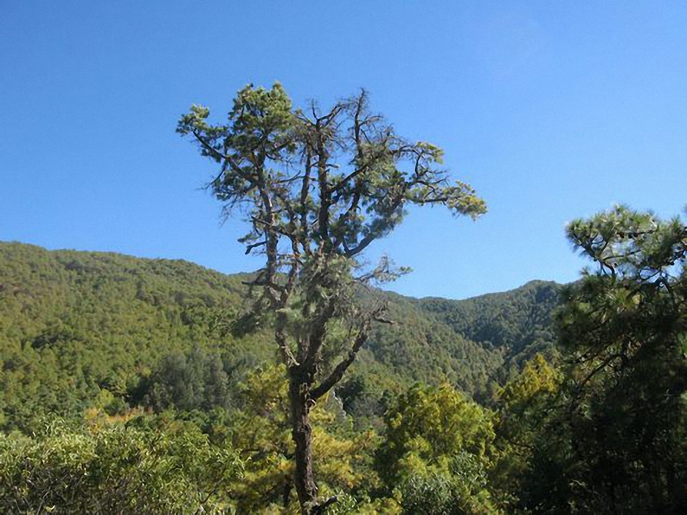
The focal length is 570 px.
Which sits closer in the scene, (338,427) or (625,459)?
(625,459)

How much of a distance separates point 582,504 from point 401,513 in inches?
276

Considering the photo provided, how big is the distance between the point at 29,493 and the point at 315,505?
4490 mm

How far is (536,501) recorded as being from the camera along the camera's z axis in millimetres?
9195

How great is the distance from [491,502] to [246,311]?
9482mm

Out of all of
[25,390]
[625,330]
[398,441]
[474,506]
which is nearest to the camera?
[625,330]

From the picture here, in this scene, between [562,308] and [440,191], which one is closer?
[562,308]

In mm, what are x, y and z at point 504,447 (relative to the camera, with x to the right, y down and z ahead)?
(6050, 7165, 21297)

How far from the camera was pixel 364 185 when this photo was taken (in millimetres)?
10086

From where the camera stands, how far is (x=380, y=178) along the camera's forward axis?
9.98 meters

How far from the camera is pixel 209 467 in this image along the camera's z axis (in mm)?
9375

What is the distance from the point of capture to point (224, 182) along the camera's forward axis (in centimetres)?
1054

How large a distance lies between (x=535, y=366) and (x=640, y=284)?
19324 millimetres

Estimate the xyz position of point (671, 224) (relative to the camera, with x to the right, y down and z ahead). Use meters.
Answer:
(4.39, -0.44, 7.57)

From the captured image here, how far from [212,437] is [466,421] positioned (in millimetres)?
9748

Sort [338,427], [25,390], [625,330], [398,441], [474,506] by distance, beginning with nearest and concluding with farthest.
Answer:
[625,330], [474,506], [398,441], [338,427], [25,390]

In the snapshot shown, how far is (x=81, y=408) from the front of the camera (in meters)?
56.8

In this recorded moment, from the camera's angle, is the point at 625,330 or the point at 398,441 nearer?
the point at 625,330

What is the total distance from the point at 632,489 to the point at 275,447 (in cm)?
873

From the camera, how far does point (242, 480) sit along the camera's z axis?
13.5 metres

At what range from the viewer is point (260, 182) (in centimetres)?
1034

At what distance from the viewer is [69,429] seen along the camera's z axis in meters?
9.85

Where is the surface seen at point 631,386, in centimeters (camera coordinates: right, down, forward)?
(385, 173, 755)
